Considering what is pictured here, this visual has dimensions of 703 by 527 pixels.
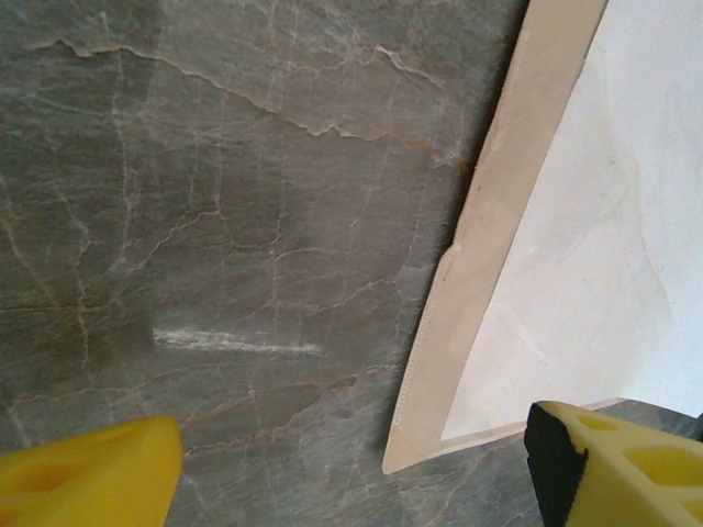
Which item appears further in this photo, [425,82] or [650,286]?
[650,286]

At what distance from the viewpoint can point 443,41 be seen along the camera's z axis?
11.2 cm

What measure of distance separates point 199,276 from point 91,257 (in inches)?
0.92

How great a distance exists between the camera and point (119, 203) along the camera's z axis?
0.296ft

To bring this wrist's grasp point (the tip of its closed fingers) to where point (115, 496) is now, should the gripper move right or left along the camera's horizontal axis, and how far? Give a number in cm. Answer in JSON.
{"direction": "left", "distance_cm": 3.9}

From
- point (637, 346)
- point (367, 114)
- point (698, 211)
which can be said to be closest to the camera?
point (367, 114)

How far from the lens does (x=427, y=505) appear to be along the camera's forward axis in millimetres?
209

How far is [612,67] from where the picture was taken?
0.485 ft

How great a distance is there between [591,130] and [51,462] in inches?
7.14

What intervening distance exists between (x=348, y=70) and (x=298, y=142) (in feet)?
0.069

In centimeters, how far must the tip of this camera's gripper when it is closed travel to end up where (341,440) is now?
7.0

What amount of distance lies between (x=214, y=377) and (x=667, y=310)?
0.871 feet

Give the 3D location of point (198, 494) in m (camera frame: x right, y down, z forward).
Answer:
(-0.046, 0.072, 0.133)

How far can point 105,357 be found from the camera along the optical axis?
0.102 meters

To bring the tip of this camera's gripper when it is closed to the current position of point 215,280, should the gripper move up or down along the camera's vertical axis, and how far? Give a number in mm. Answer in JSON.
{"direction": "up", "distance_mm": 31}

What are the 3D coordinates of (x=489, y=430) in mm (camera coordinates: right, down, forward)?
(69, 80, 207)

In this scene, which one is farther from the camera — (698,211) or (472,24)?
(698,211)

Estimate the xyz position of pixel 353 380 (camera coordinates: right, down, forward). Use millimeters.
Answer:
(2, 39, 147)

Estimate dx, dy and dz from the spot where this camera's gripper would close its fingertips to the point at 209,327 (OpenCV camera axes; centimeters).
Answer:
(-3.7, -1.8, 1.9)

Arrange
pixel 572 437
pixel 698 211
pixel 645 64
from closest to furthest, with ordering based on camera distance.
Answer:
pixel 572 437 < pixel 645 64 < pixel 698 211

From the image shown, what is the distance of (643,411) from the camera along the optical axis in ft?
1.011

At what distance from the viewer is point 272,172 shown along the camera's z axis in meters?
0.104

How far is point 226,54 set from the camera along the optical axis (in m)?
0.089

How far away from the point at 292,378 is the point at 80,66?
0.314 feet

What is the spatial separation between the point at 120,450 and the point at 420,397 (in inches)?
4.65

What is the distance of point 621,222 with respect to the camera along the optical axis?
0.190m

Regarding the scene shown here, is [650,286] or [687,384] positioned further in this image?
[687,384]
